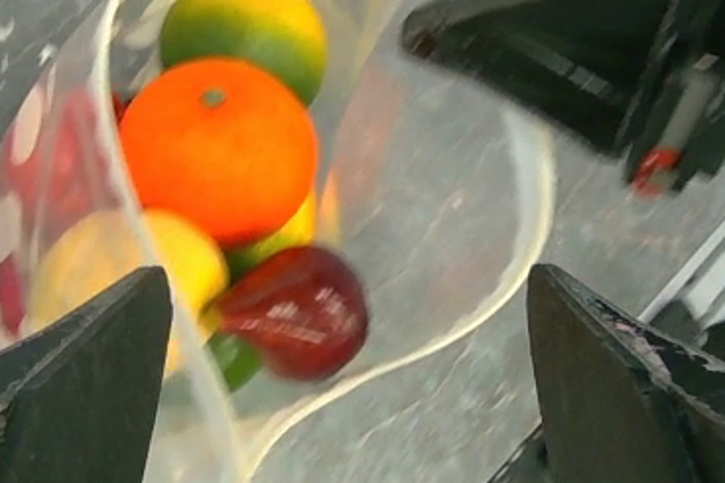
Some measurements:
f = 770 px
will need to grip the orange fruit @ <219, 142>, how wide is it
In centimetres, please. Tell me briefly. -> It's about 7.3 cm across.
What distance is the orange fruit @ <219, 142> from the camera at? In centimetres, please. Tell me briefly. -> It's 27.4 cm away.
